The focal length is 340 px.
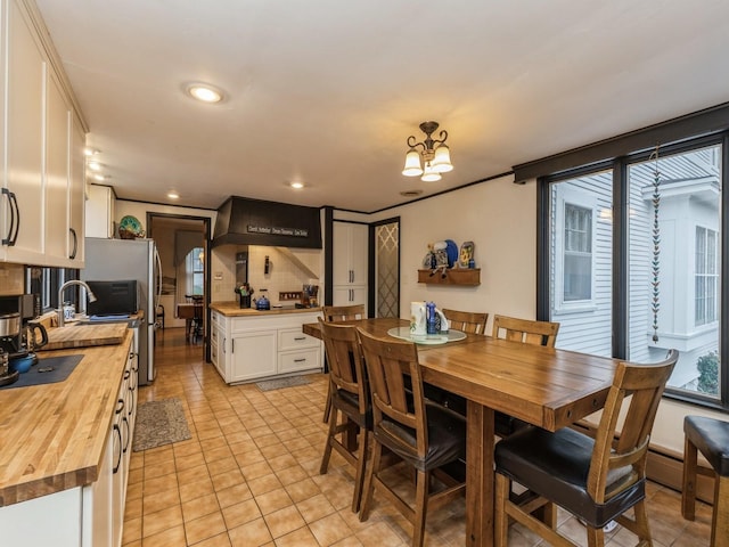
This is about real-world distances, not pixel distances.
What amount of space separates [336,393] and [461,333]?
101 cm

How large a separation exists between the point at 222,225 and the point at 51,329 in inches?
91.8

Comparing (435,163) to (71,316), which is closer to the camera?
(435,163)

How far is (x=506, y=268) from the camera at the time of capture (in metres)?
3.31

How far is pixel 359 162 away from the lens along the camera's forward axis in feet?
9.93

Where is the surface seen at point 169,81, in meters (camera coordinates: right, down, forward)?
(-1.02, -1.00, 1.78)

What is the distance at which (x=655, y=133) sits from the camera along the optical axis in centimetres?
227

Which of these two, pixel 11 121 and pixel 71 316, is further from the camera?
pixel 71 316

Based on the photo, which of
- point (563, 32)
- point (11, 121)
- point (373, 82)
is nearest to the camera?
point (11, 121)

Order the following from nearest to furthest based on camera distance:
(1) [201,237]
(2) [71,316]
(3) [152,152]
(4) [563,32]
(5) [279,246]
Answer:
(4) [563,32], (3) [152,152], (2) [71,316], (5) [279,246], (1) [201,237]

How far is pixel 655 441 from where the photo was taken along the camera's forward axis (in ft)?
7.70

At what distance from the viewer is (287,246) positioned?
4605 mm

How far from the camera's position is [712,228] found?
2207mm

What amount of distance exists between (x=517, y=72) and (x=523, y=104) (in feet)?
1.20

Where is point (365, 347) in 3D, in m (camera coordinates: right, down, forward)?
(0.00, 0.38, 1.74)

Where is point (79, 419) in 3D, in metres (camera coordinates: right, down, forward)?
(-0.88, 0.45, 1.05)

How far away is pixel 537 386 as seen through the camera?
1.36 meters

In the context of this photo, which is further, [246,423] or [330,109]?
[246,423]

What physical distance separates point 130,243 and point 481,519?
4.27 meters

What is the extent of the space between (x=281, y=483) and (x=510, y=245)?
2.74 m

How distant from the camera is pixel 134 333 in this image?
11.1 feet

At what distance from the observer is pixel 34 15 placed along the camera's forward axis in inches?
50.3

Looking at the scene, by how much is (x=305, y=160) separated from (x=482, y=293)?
7.14 feet
